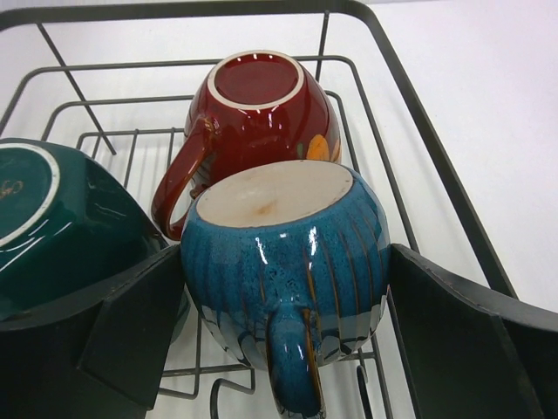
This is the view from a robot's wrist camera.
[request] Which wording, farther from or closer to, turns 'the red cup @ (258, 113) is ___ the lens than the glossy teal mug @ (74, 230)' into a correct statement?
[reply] Farther from.
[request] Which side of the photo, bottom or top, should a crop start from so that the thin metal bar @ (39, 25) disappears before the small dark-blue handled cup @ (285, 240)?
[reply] Top.
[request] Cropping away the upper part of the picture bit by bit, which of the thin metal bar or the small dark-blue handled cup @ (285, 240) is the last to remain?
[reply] The small dark-blue handled cup.
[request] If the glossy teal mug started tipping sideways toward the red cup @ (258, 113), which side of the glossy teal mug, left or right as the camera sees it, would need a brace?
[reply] Right.
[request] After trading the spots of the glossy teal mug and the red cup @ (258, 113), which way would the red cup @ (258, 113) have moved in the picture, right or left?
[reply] Left.
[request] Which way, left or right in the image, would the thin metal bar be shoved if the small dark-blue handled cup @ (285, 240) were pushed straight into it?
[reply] Left.
